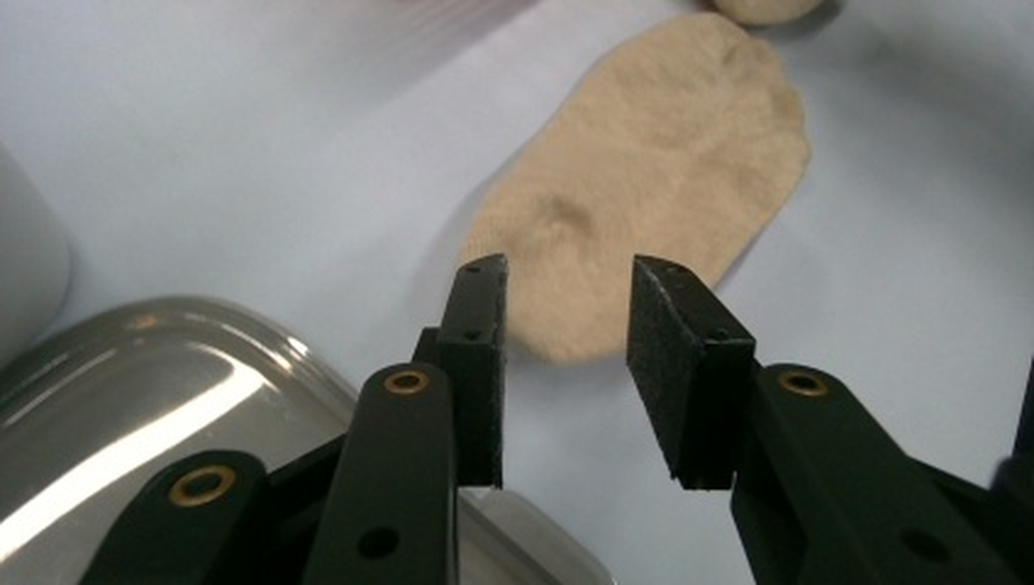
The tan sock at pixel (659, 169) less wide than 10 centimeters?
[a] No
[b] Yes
b
